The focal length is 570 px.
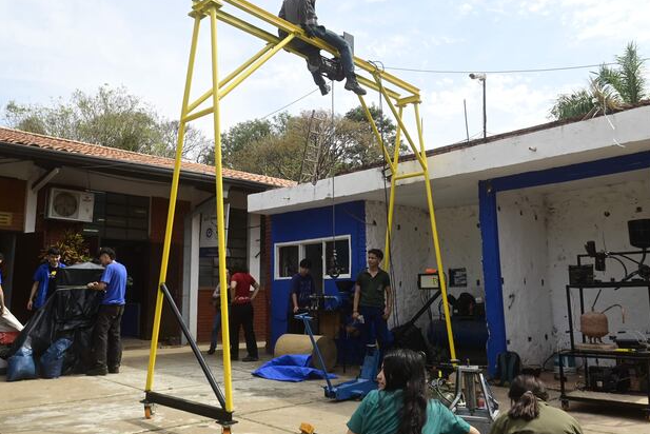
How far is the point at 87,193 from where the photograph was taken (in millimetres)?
11944

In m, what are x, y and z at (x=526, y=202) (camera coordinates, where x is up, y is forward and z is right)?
(0.24, 9.41, 3.27)

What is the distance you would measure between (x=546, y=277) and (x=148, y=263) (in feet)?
29.2

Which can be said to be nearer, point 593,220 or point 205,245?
point 593,220

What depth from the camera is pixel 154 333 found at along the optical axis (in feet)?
18.3

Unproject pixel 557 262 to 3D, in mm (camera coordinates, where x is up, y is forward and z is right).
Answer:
(-771, 9839, 3939)

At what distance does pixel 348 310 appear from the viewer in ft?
31.1

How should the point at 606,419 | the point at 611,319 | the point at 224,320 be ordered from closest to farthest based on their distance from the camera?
the point at 224,320, the point at 606,419, the point at 611,319

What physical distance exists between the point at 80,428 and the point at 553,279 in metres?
7.76

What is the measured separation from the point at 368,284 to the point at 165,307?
23.9 ft

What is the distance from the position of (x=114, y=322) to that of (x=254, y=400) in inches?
117

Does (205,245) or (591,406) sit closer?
(591,406)

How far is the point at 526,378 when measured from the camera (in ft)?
10.6

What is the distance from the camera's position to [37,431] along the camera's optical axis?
488cm

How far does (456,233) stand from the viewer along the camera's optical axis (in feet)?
36.9

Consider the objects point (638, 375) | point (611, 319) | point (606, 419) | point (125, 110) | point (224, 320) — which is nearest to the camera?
point (224, 320)

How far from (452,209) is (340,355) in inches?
145

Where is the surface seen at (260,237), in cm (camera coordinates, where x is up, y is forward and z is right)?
(-53, 1471, -167)

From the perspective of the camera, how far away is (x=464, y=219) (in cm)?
1113

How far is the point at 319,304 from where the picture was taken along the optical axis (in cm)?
960

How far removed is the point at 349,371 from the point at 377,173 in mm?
3175

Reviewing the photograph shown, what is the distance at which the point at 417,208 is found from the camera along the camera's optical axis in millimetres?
11081

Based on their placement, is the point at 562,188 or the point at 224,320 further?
the point at 562,188
